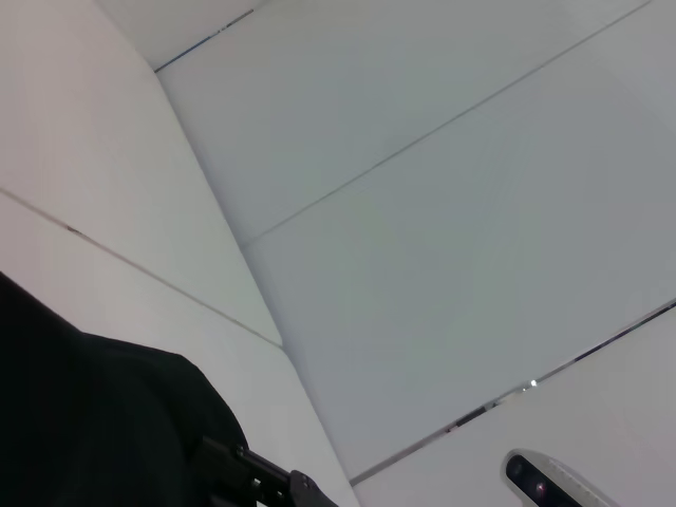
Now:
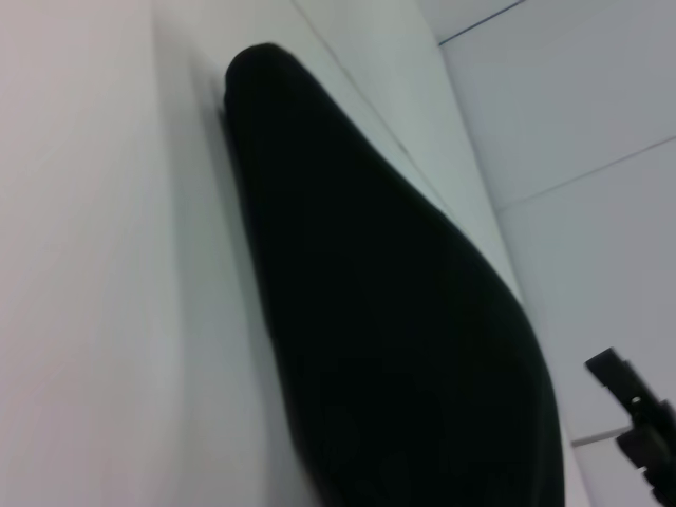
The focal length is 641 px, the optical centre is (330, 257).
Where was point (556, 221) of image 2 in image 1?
[303, 250]
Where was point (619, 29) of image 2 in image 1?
[333, 45]
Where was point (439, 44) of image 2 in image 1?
[155, 71]
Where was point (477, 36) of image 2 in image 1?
[196, 58]
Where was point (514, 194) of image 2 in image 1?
[259, 226]
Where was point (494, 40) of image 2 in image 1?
[214, 62]
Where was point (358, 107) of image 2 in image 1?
out of view
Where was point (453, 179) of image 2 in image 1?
[174, 233]
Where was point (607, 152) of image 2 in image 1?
[340, 173]
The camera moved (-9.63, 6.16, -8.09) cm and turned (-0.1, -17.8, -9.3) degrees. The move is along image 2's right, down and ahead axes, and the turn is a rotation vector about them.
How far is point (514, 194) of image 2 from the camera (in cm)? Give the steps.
Match in image 1: (259, 226)
Lens distortion: small
Corrected for the turn = (259, 226) rotated by (0.1, 17.8, 9.3) degrees = (465, 230)
Parallax in x = 465 - 514 = -49 px
Pixels from centre = 465 - 330 = 135 px
Depth = (focal length · move right - pixels from centre · move ahead) / parallax = (641 · (-9.63) - 135 · (-8.09)) / (-49) = (-6172.83 - (-1092.15)) / (-49) = -5080.68 / (-49) = 103.7 cm
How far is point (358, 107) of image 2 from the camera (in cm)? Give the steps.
Match in image 1: out of view, so can't triangulate
Depth ≈ 50.0 cm
